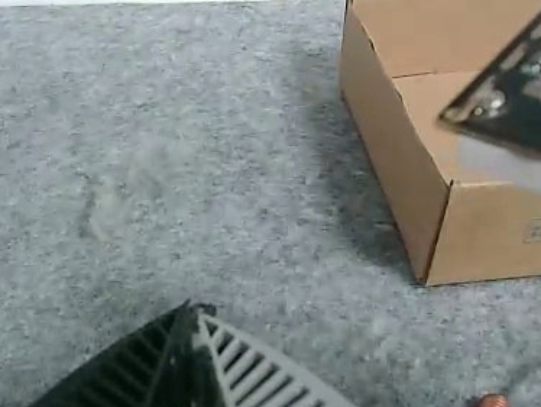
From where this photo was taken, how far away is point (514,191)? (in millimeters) 221
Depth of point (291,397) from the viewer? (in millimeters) 101
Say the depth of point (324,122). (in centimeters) 33.5
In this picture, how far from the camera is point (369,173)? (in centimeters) 30.4
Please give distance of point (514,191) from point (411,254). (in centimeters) 5.1
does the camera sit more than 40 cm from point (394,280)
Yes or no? No
